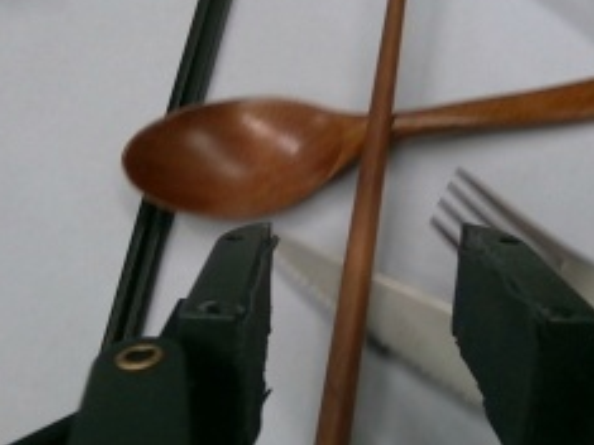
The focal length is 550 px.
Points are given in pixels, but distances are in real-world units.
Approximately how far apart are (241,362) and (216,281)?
1.4 cm

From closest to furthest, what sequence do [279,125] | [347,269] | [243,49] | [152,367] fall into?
[152,367] → [347,269] → [279,125] → [243,49]

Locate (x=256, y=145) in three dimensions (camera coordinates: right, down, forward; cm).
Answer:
(-1.2, -2.3, 16.5)

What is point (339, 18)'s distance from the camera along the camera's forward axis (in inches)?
7.93

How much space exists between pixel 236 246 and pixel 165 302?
0.253 feet

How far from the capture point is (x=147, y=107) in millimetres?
197

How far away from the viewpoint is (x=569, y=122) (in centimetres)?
16.5

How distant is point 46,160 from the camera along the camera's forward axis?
194 millimetres

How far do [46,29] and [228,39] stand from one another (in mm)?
81

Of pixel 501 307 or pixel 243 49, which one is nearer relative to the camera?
pixel 501 307

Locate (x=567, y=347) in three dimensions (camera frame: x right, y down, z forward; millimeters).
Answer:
(34, 16, 67)

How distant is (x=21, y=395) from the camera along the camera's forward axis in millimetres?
154

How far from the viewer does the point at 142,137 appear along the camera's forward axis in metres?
0.17

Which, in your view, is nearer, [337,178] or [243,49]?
[337,178]

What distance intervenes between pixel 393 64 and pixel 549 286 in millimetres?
116

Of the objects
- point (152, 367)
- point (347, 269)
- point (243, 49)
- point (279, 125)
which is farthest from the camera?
point (243, 49)

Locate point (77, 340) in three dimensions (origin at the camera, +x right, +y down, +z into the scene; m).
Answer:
(-0.063, 0.034, 0.159)

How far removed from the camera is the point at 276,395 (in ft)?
0.47

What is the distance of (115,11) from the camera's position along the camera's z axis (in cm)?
22.5

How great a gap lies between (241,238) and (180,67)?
12.5cm

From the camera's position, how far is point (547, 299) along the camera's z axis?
0.235 feet
